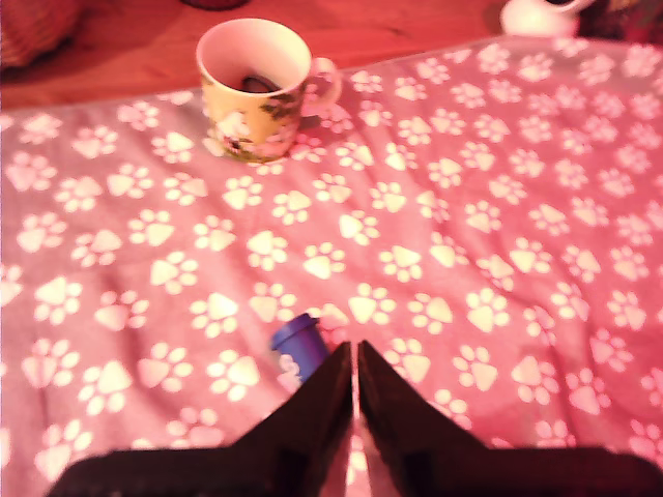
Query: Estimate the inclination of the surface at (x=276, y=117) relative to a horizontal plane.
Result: 86 deg.
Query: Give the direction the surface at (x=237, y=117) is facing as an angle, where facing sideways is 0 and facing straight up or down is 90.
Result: 4 deg.
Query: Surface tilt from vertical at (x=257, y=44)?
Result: 9 deg.
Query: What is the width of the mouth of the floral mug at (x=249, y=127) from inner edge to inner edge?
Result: 7.7 cm.
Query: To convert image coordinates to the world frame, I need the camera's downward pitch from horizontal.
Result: 60 deg.
